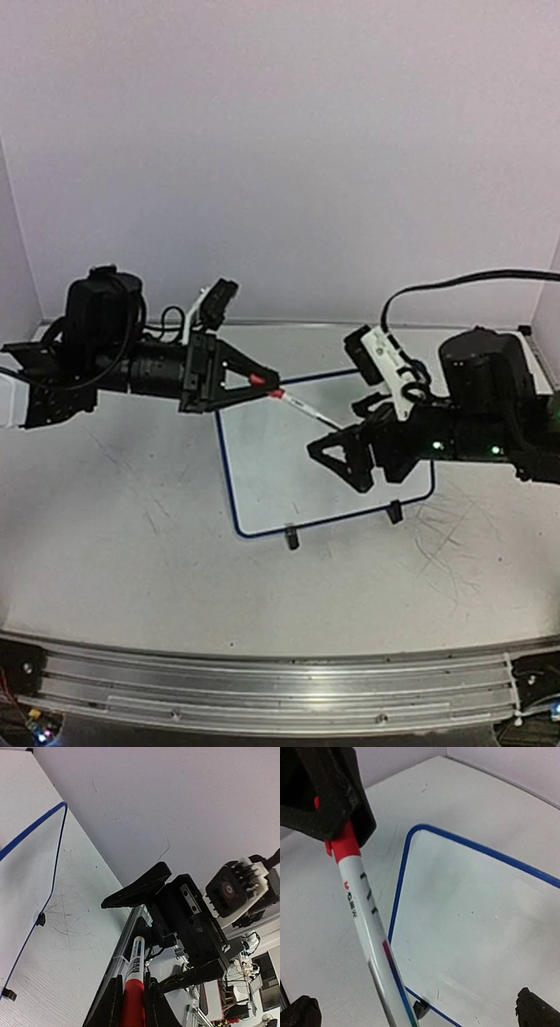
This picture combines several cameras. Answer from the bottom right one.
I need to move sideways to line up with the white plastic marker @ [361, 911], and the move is 2cm left.
